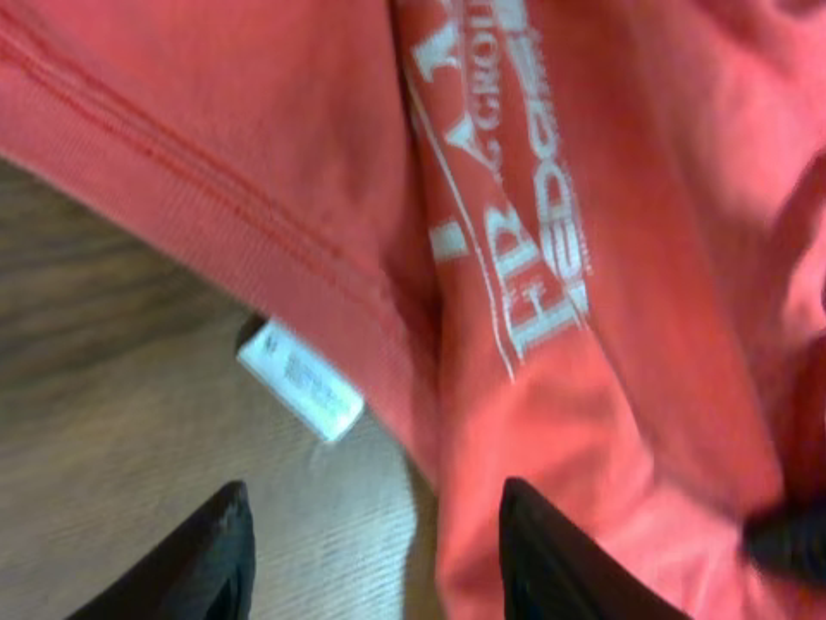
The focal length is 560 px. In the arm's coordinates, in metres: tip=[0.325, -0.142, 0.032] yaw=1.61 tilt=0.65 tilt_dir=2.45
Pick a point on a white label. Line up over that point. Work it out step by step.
White label: at (288, 367)
Where the gripper would land: (290, 450)
Error right in the picture: about 0.000 m
Error up in the picture: about 0.021 m
Picture right, in the arm's axes = (cos(yaw), sin(yaw)) = (cos(1.61), sin(1.61)) = (-0.039, 0.999)
Picture up, in the arm's axes = (-sin(yaw), cos(yaw)) = (-0.999, -0.039)
Move = error right * picture right + error up * picture up = 0.000 * (-0.039, 0.999) + 0.021 * (-0.999, -0.039) = (-0.021, -0.001) m
Goal = tip + move = (0.325, -0.142) + (-0.021, -0.001) = (0.304, -0.143) m
Length of the move = sqrt((-0.021)^2 + (-0.001)^2) = 0.021 m
Lined up to begin with (within 0.02 m)? 0.021 >= 0.02, so no
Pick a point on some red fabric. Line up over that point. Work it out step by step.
Red fabric: at (659, 148)
Where the gripper would land: (290, 450)
Error right in the picture: about 0.133 m
Error up in the picture: about 0.093 m
Picture right, in the arm's axes = (cos(yaw), sin(yaw)) = (cos(1.61), sin(1.61)) = (-0.039, 0.999)
Picture up, in the arm's axes = (-sin(yaw), cos(yaw)) = (-0.999, -0.039)
Move = error right * picture right + error up * picture up = 0.133 * (-0.039, 0.999) + 0.093 * (-0.999, -0.039) = (-0.098, 0.129) m
Goal = tip + move = (0.325, -0.142) + (-0.098, 0.129) = (0.227, -0.013) m
Length of the move = sqrt((-0.098)^2 + 0.129^2) = 0.162 m
Lined up to begin with (within 0.02 m)? 0.162 >= 0.02, so no
